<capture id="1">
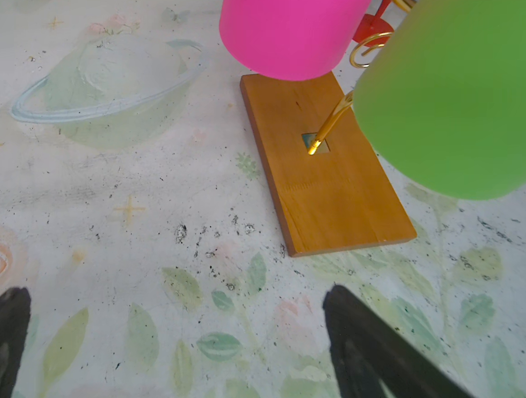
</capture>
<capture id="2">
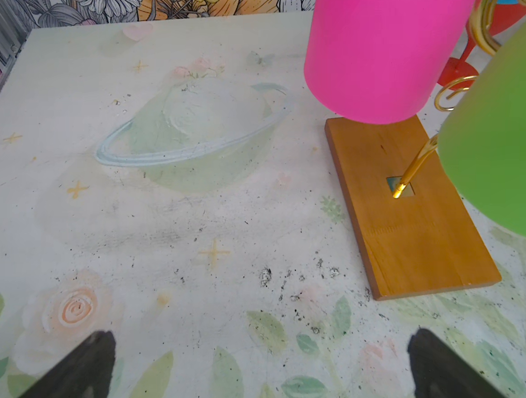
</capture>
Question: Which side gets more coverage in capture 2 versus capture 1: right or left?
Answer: left

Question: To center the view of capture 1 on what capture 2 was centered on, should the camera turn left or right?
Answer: left

